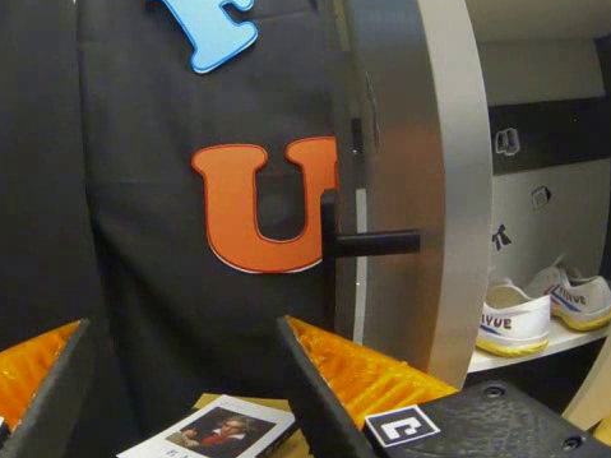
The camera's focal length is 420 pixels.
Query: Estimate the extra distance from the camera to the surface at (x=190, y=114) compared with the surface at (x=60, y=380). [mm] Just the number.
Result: 713
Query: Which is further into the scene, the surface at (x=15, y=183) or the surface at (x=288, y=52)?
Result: surface at (x=288, y=52)
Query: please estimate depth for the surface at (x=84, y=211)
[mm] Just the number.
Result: 776
